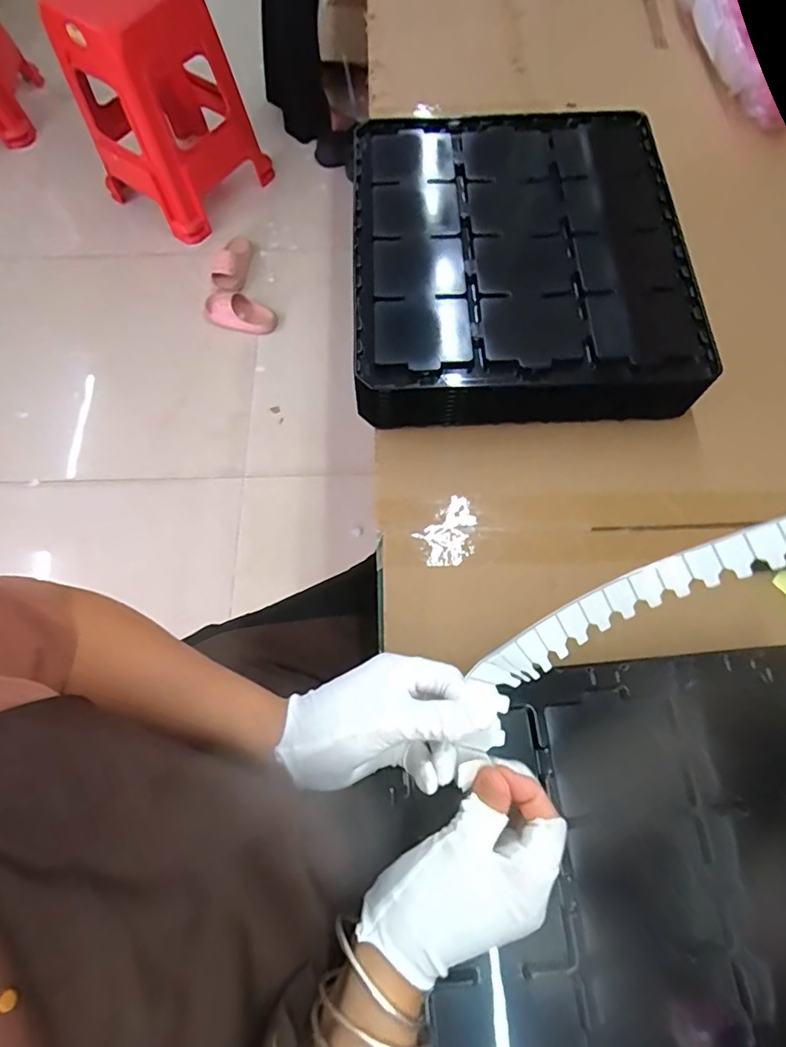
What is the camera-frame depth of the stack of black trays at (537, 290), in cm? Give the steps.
Edges: (353, 343), (717, 346)
Real span across the view ≈ 41.0 cm
Span in pixels = sqrt((717 - 353)^2 + (346 - 343)^2) = 364 px
Focal length ≈ 530 px
Distance from the camera = focal length * real span / span in pixels = 530 * 41.0 / 364 = 59.7 cm
